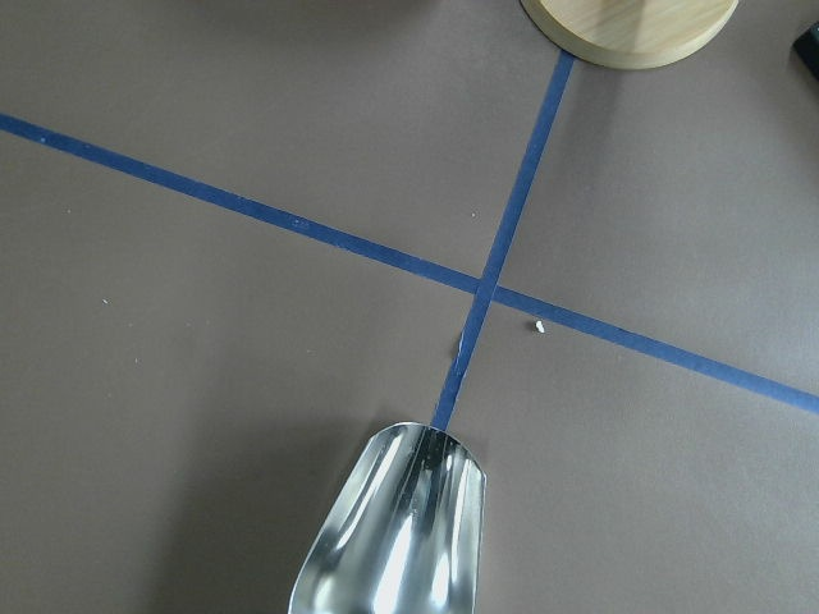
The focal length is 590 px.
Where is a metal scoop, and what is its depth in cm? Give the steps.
Location: (397, 546)
Endpoints: (328, 516), (480, 528)
Size in the image = sqrt((480 - 328)**2 + (528 - 516)**2) = 152 px
Real size ~ 8.7 cm
Distance = focal length * real size / size in the image = 590 * 8.7 / 152 = 33.8 cm
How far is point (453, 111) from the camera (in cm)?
36.8
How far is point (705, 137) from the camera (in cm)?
37.0
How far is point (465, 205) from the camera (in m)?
0.364
